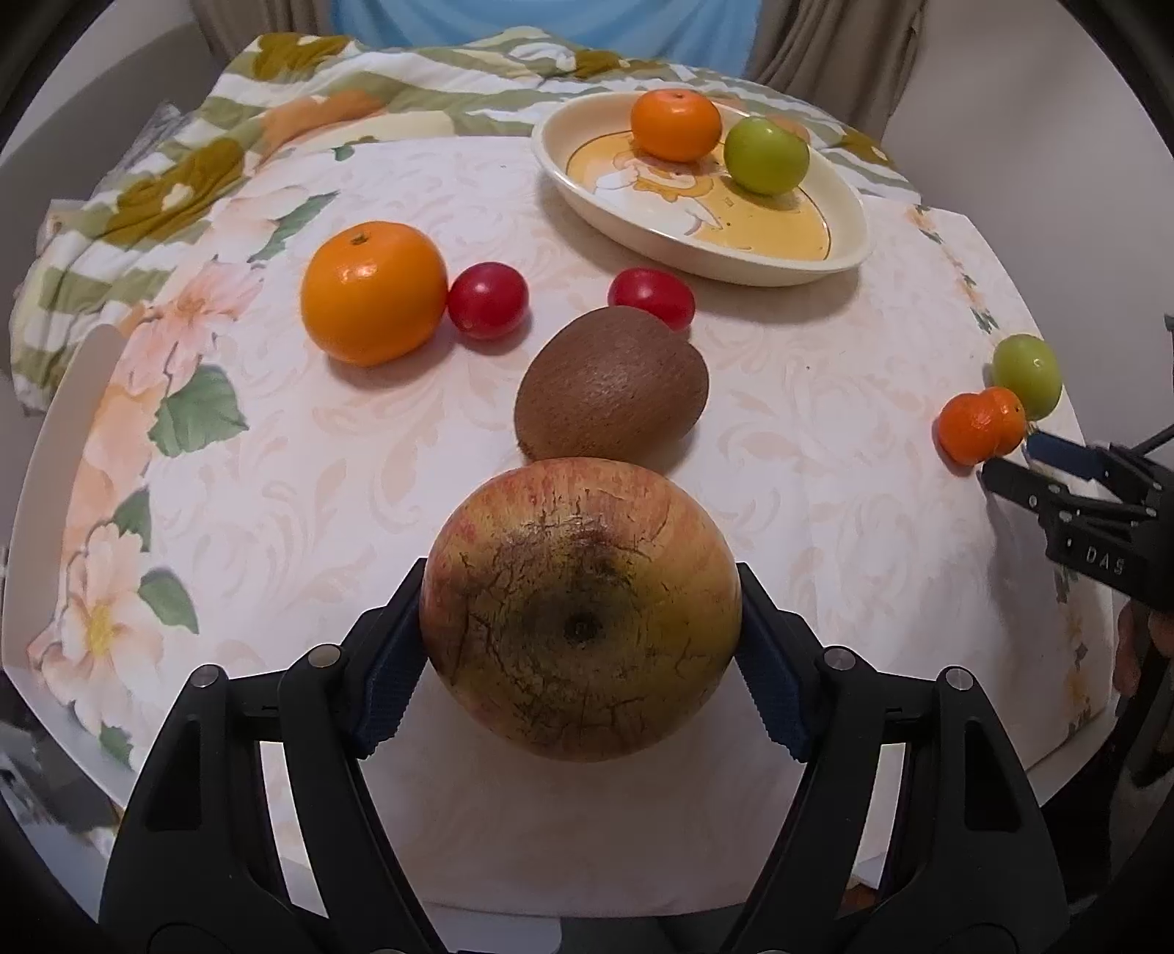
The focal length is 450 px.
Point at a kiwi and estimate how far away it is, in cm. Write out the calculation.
Location: (613, 386)
Edges: (522, 378), (708, 393)
Size in the image = sqrt((708 - 522)^2 + (393 - 378)^2) = 187 px
Physical size ≈ 5.7 cm
Depth = focal length * physical size / size in the image = 450 * 5.7 / 187 = 13.7 cm
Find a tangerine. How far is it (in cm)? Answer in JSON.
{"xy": [676, 123], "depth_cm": 20.9}
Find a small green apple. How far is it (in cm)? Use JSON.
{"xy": [765, 156], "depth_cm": 20.2}
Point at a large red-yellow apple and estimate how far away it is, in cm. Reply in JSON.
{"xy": [580, 610], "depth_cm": 7.7}
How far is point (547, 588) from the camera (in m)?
0.077
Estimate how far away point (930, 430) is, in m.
0.176
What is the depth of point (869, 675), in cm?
6.3
